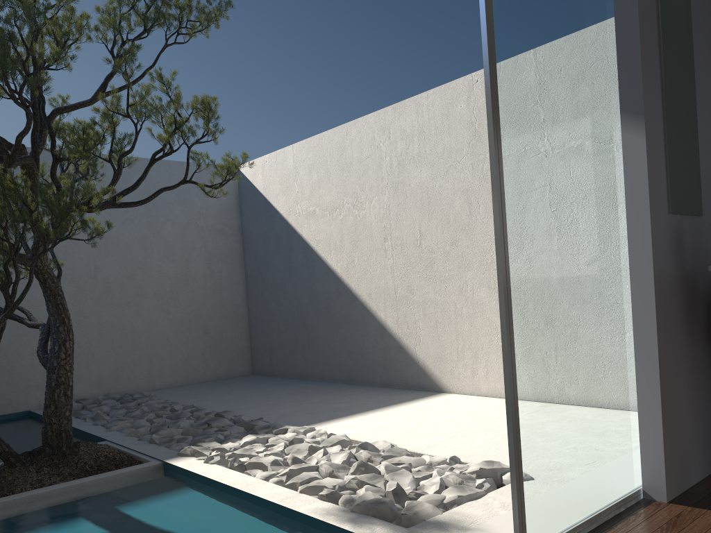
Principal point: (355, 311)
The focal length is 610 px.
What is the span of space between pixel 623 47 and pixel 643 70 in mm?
135

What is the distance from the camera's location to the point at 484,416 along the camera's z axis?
4.51m

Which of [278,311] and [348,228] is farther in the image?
[278,311]

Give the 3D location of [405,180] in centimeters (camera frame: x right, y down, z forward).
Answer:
(47, -124, 584)

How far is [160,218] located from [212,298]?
1169 mm

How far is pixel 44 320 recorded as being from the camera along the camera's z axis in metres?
6.52

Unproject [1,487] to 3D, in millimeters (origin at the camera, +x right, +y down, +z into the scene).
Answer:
(-2049, 1023, 3557)

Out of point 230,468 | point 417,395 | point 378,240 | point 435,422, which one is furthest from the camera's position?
point 378,240

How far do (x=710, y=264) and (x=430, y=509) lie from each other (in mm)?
1782

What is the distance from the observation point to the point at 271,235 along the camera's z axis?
7.61 meters

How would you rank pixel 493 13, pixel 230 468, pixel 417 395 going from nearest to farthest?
pixel 493 13 < pixel 230 468 < pixel 417 395

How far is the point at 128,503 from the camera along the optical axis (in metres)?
3.24

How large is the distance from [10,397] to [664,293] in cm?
616

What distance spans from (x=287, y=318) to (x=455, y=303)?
263 centimetres

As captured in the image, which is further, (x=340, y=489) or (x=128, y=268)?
(x=128, y=268)

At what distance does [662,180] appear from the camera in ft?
8.59

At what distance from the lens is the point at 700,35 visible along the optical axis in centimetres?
295

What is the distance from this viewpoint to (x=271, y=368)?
7.81m

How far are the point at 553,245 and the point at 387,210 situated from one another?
3.89 m

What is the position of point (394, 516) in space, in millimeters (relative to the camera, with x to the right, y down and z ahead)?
(168, 883, 2636)

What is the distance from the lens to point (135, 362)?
714 cm

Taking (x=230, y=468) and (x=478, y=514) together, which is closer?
(x=478, y=514)

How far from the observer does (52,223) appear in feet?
10.6
